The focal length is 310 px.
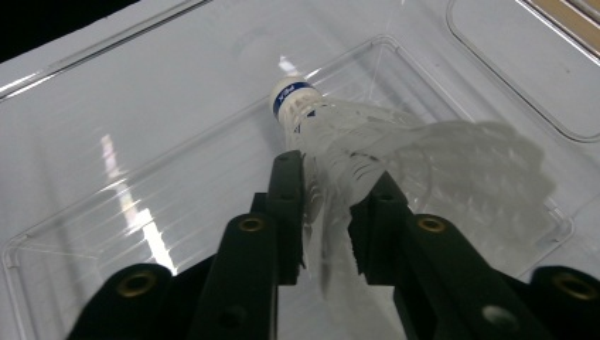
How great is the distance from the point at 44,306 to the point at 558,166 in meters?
0.27

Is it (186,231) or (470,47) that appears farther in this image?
(470,47)

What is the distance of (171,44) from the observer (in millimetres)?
207

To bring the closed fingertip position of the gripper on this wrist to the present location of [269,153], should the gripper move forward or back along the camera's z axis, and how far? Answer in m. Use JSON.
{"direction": "forward", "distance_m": 0.060}

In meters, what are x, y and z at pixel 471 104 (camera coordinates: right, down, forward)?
(0.101, -0.039, 0.177)

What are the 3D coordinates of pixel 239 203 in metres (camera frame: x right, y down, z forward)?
(-0.031, 0.017, 0.164)

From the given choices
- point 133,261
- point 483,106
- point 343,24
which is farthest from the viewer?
point 343,24

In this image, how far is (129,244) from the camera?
6.26 inches

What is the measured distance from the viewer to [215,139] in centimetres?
17.8

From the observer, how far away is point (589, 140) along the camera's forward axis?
6.55 inches

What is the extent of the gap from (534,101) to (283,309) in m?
0.18

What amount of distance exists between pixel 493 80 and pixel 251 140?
0.15m

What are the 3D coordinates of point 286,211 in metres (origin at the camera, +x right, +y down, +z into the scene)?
(-0.003, 0.011, 0.081)

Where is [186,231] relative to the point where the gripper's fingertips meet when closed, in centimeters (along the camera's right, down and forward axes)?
(-6.8, 2.3, 4.7)

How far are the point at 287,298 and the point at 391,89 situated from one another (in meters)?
0.13

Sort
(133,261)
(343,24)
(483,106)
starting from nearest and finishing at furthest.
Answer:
1. (133,261)
2. (483,106)
3. (343,24)

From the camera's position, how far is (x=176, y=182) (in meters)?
0.17

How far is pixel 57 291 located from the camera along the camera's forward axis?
6.01 inches

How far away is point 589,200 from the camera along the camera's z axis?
0.15 meters

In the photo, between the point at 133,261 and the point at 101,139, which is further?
the point at 101,139

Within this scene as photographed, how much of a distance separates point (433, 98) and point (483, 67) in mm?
40

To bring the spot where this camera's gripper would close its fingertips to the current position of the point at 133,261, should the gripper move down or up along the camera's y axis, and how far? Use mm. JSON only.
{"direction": "down", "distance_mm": 38}

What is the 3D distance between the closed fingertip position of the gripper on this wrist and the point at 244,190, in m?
0.07

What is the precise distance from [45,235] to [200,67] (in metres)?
0.13

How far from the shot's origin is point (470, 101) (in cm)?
17.8

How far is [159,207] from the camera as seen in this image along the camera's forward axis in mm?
165

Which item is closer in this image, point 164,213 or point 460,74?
point 164,213
